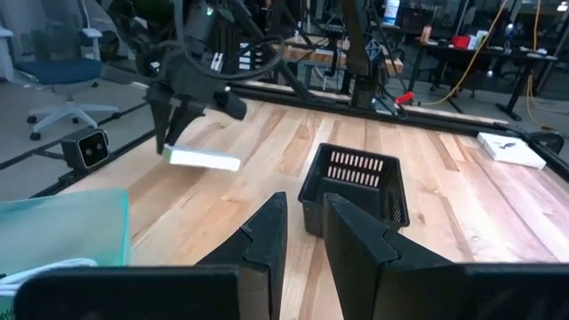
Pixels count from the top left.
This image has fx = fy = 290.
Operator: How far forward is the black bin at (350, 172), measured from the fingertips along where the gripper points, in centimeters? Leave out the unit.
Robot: 29.4
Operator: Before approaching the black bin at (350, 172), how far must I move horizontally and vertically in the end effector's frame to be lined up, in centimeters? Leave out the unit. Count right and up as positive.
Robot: 8.7, -11.5
